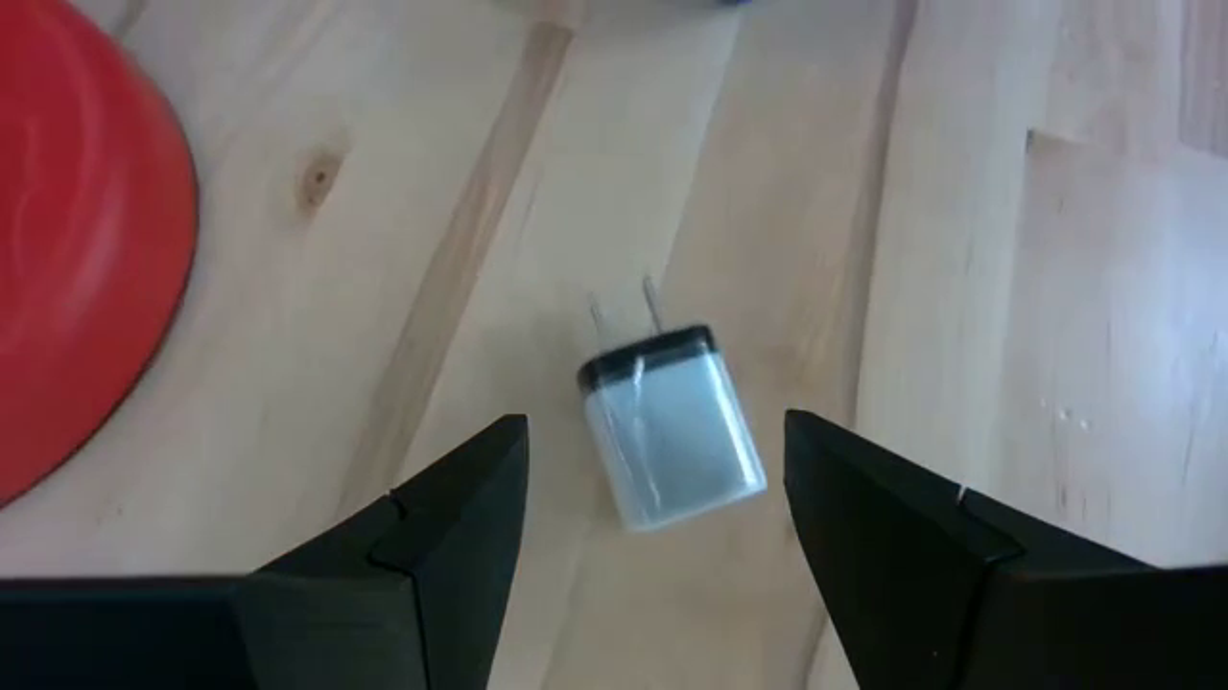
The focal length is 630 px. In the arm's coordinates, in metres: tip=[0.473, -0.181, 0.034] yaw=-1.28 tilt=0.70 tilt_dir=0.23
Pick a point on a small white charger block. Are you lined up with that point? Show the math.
Small white charger block: pixel (668, 445)
Going straight down, the gripper lands at: (662, 458)
Offset right in the picture: about 0.002 m
Offset up in the picture: about 0.002 m
Picture right, in the arm's axes = (cos(yaw), sin(yaw)) = (cos(-1.28), sin(-1.28)) = (0.287, -0.958)
Picture up, in the arm's axes = (-sin(yaw), cos(yaw)) = (0.958, 0.287)
Move = offset right * picture right + offset up * picture up = 0.002 * (0.287, -0.958) + 0.002 * (0.958, 0.287) = (0.002, -0.001) m
Target = tip + move = (0.473, -0.181) + (0.002, -0.001) = (0.475, -0.182) m
Length of the move = sqrt(0.002^2 + (-0.001)^2) = 0.002 m
Lined up (within 0.02 m)? 0.002 < 0.02, so yes
